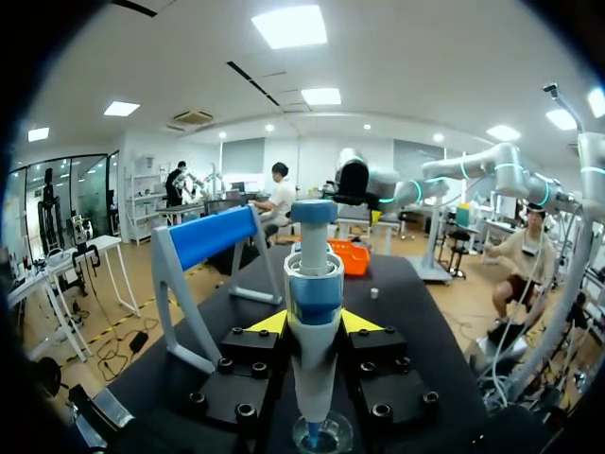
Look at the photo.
- depth of the spot at pixel (182, 141)
Give it in m. Leave out the unit.
= 4.27
- Work out how far the spot at pixel (197, 129) is from the camera's viewpoint. Give it in m. Leave out the unit.
= 3.82
- Tell me which of the spot at pixel (409, 161) and the spot at pixel (440, 340) sits nearer to the lens.
= spot at pixel (440, 340)
